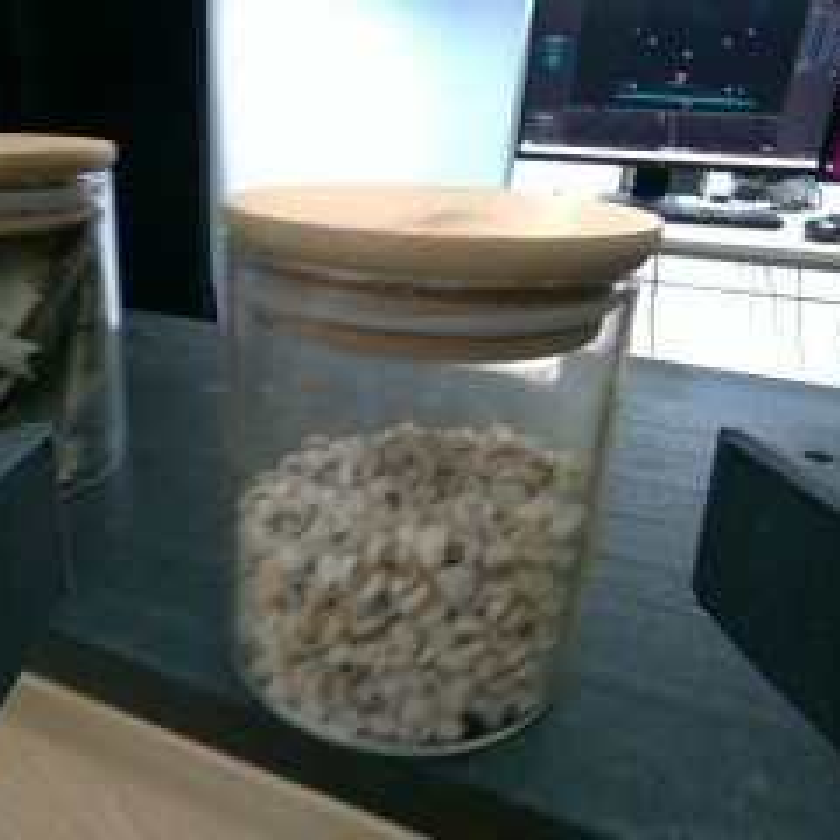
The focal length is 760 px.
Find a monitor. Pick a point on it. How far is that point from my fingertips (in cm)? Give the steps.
Where the fingertips would meet: pixel (372, 462), depth ≈ 11.2 cm
Monitor: pixel (673, 85), depth ≈ 156.2 cm
Ahead = object depth - fingertip depth = 156.2 - 11.2 = 145.0 cm
Right of the fingertips ≈ 73.8 cm
Down from the fingertips ≈ -69.4 cm
Distance = √(ahead² + right² + down²) = √(145.0² + 73.8² + (-69.4)²) = 176.9 cm
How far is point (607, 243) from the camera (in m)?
0.096
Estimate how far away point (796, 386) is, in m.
1.681
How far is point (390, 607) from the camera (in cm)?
11.3
